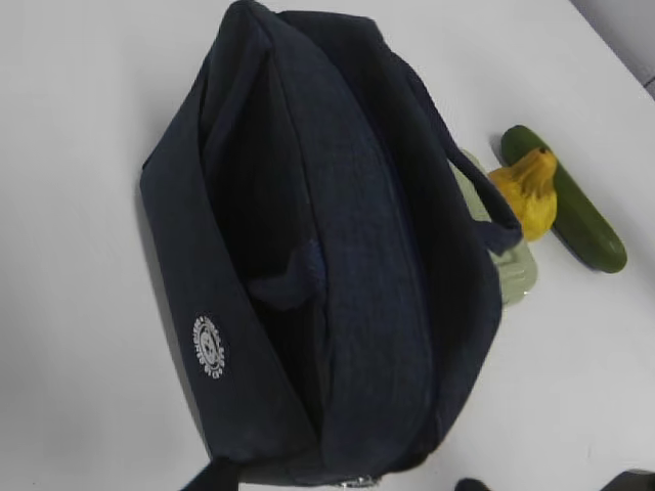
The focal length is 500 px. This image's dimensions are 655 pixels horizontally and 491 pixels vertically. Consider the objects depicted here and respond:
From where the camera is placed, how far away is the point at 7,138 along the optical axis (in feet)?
1.234

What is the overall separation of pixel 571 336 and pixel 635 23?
49.2 cm

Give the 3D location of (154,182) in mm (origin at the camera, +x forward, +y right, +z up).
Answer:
(345, -118, 32)

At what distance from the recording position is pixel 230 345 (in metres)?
0.272

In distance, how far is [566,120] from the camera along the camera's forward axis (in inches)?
24.87

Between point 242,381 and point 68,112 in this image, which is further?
point 68,112

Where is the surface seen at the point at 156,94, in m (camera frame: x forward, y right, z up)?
(0.439, -0.149, 0.117)

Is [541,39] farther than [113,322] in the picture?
Yes

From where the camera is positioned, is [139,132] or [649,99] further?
[649,99]

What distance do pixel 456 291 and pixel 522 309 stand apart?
26.8 cm

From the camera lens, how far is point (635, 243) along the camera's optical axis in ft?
1.872

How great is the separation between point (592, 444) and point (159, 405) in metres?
0.356

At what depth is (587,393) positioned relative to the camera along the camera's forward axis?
0.454 meters

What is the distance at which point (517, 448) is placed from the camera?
406 millimetres

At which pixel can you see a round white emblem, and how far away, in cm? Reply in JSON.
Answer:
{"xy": [209, 347], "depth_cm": 29.0}

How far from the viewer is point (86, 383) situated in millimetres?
321

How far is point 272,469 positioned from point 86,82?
1.117ft

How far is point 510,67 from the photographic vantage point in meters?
0.643
